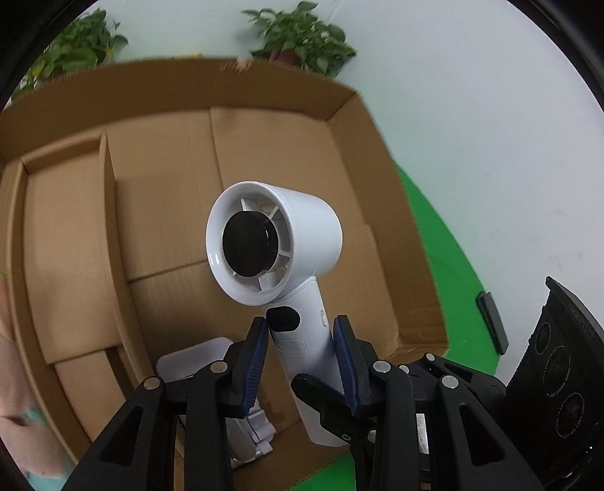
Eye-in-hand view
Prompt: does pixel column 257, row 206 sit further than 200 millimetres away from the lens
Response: no

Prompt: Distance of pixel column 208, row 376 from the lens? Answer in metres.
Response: About 0.071 metres.

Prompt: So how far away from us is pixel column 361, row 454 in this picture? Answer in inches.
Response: 2.9 inches, roughly.

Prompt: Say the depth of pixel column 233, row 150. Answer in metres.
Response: The camera is 0.200 metres from pixel column 233, row 150.

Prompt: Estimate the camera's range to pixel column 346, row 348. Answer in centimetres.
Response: Roughly 9.1 centimetres from the viewpoint.

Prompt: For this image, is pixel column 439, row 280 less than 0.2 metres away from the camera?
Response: no

